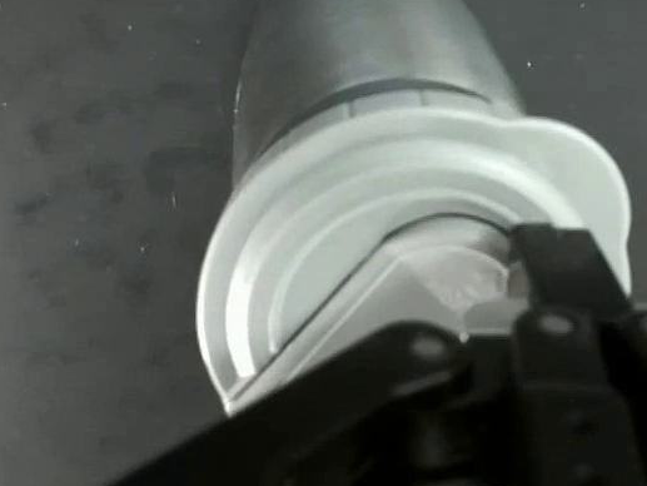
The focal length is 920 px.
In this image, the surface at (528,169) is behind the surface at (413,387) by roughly 7.3 cm.
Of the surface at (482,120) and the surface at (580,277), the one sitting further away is the surface at (482,120).
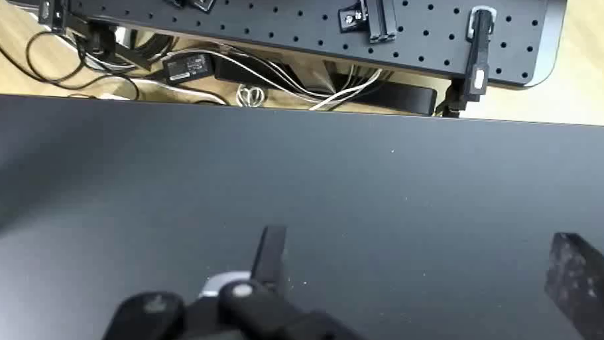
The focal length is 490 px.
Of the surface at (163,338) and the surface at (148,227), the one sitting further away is the surface at (148,227).
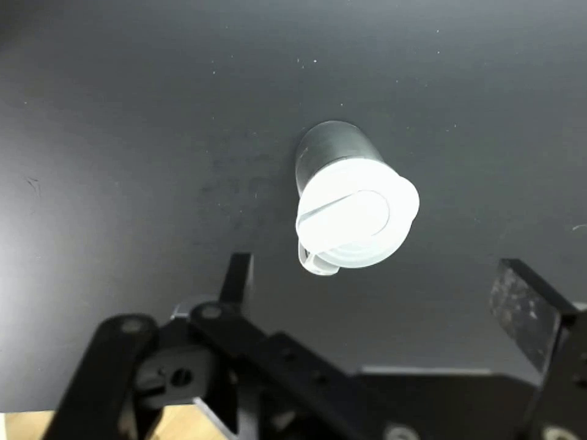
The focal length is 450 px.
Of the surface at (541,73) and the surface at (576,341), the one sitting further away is the surface at (541,73).
